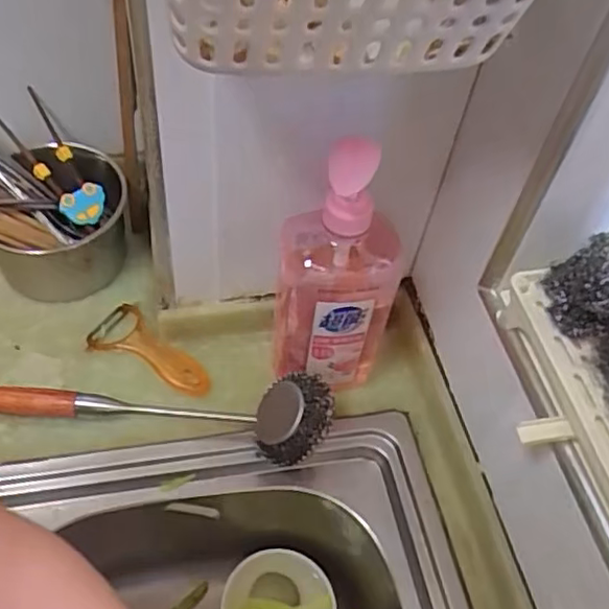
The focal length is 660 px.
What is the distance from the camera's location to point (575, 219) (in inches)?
18.76

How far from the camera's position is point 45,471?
0.563m

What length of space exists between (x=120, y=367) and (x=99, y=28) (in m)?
0.305

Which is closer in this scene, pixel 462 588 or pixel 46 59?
pixel 462 588

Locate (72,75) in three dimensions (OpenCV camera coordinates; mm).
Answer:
(-230, -226, 650)

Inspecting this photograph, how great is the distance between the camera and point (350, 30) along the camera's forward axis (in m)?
0.323

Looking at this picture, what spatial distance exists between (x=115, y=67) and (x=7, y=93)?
21.9 cm

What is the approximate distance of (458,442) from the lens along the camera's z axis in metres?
0.588

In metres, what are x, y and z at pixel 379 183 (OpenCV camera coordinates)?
(0.063, -0.103, 0.572)

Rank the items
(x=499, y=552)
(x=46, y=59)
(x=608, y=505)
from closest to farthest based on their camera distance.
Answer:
(x=608, y=505)
(x=499, y=552)
(x=46, y=59)

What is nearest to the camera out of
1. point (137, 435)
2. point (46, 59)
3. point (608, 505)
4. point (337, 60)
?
point (337, 60)

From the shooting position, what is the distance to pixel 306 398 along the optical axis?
55.7 centimetres

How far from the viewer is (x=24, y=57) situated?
66.6 cm

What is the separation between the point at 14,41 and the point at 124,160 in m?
0.163

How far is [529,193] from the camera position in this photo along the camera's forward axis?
0.460m

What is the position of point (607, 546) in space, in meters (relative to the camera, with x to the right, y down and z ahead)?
(0.180, 0.144, 0.398)

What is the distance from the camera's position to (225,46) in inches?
12.51

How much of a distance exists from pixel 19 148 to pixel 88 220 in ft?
0.361

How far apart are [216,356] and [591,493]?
35.9cm

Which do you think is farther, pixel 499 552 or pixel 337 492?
pixel 337 492

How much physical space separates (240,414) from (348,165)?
0.865 feet

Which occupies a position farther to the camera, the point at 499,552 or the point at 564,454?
the point at 499,552

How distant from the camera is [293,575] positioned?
26.61 inches
